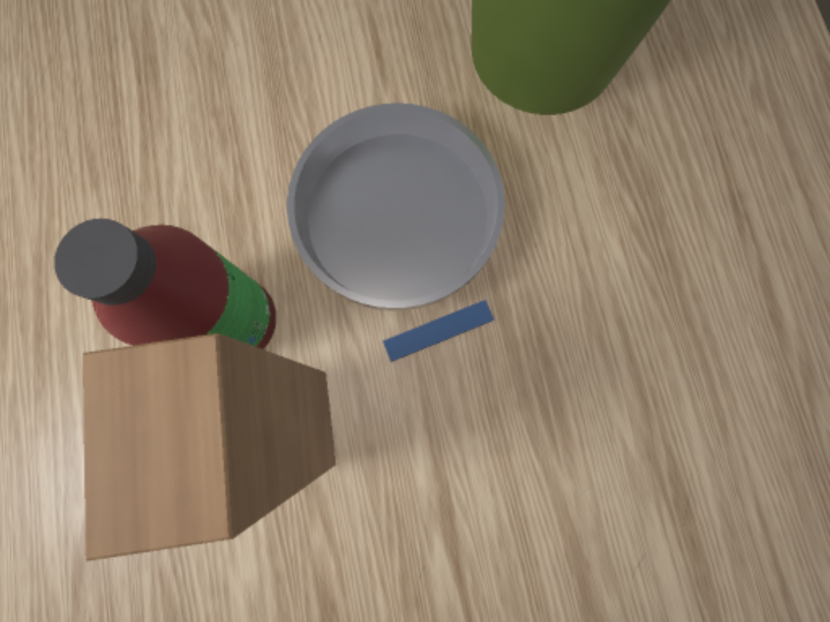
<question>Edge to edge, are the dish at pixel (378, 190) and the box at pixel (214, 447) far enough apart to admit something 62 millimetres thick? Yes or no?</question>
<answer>no</answer>
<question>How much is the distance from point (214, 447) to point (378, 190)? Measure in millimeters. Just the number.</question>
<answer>217</answer>
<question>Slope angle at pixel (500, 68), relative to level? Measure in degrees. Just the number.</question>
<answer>85</answer>
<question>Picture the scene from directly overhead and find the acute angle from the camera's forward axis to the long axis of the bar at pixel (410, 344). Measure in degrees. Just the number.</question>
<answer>70</answer>
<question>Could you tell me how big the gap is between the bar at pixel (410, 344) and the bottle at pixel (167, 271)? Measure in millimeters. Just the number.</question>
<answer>68</answer>
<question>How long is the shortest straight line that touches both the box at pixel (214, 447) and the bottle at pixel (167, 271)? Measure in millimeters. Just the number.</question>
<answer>16</answer>
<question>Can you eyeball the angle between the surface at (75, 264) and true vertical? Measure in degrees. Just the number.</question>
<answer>90</answer>
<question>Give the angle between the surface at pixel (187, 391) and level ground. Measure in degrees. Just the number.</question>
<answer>0</answer>
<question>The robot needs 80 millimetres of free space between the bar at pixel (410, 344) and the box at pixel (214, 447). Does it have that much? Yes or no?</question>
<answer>no</answer>
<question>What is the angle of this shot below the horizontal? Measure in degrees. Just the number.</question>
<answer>79</answer>
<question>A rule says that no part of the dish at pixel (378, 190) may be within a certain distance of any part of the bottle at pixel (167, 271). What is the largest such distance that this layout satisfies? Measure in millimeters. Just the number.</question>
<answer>30</answer>
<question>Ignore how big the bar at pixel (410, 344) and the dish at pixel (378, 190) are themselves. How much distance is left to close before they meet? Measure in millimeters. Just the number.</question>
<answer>10</answer>
